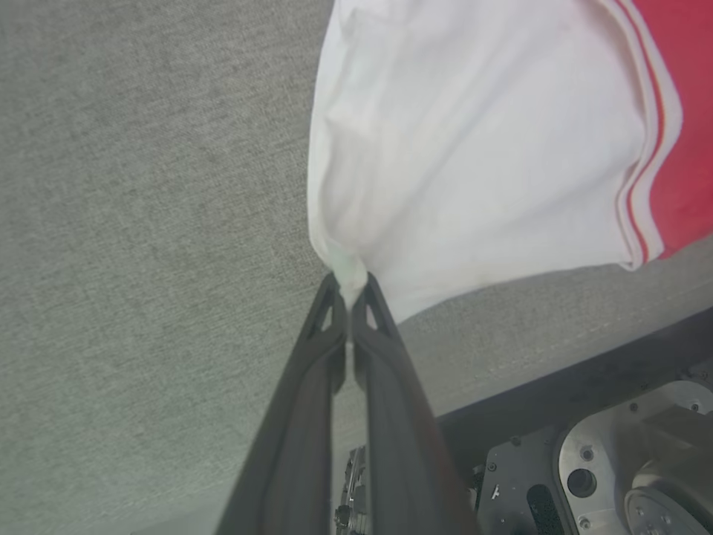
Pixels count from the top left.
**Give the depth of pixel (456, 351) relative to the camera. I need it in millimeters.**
Approx. 144 mm

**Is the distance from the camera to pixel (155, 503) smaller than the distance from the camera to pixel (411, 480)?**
No

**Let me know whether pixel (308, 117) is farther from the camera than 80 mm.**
Yes

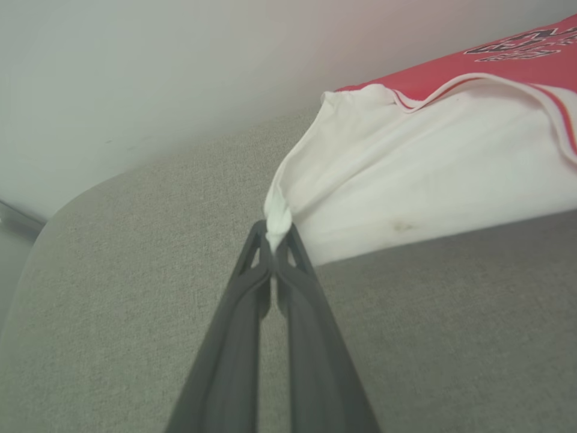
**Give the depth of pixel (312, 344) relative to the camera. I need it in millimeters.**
Approx. 63 mm

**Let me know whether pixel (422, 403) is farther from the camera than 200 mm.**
No

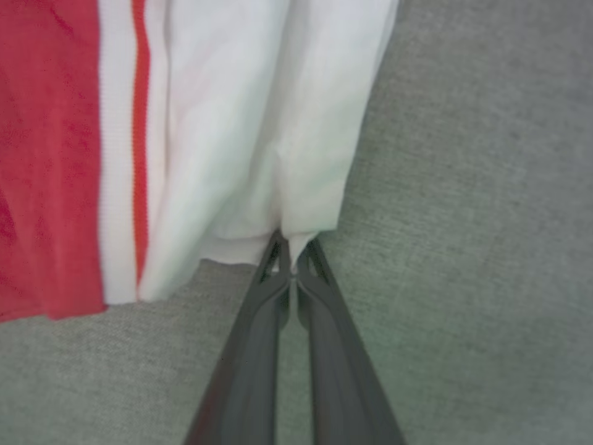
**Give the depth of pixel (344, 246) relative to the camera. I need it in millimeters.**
Approx. 95 mm

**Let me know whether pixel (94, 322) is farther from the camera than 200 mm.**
No

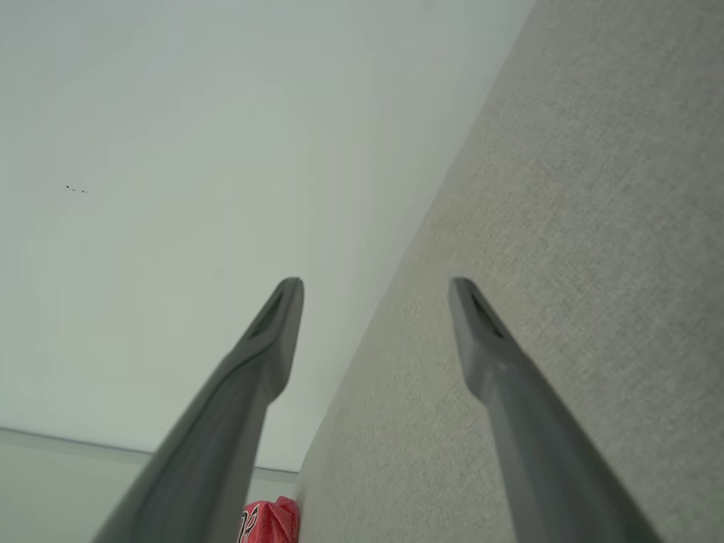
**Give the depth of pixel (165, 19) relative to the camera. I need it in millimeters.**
Approx. 498 mm

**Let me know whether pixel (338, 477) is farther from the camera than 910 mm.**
No

